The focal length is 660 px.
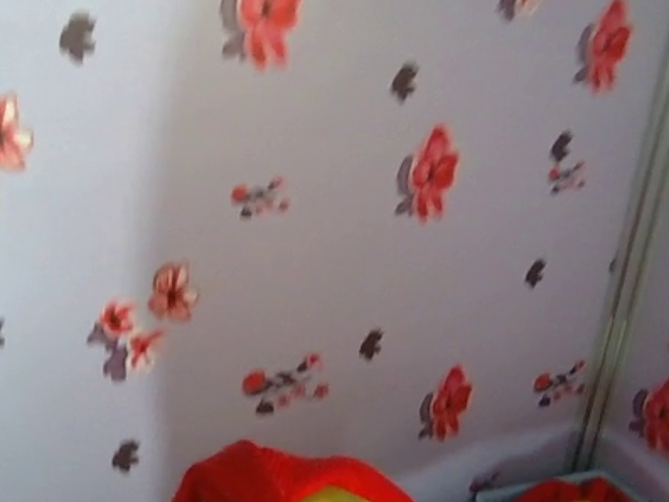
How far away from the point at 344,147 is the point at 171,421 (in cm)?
37.7

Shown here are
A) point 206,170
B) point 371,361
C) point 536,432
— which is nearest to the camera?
point 206,170

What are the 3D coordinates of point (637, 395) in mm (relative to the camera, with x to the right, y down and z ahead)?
(458, 219, 1036)

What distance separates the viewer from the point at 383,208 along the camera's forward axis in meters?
0.813

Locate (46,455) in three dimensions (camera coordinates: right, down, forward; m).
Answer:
(-0.317, 0.226, 0.697)

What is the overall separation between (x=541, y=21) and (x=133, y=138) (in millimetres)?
519

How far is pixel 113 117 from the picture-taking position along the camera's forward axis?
0.634m

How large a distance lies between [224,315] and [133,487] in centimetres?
23.4

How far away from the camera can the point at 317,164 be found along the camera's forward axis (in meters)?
0.755

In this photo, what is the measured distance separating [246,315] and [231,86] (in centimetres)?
26.0

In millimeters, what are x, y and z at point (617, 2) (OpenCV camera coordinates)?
(361, -318, 886)

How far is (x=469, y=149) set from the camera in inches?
33.32

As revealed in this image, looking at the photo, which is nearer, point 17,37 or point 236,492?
point 236,492

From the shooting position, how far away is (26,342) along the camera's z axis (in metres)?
0.654

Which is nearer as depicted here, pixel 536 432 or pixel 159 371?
pixel 159 371

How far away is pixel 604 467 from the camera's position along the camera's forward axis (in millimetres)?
1093

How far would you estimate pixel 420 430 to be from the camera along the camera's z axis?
37.34 inches

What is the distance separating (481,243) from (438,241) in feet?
0.226

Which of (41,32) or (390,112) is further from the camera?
(390,112)

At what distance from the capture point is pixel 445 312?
2.983 feet

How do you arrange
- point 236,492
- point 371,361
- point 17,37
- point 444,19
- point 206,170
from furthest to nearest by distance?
point 371,361 > point 444,19 > point 206,170 > point 17,37 > point 236,492

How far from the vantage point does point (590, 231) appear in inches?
38.91

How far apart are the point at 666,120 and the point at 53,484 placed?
92.8 cm
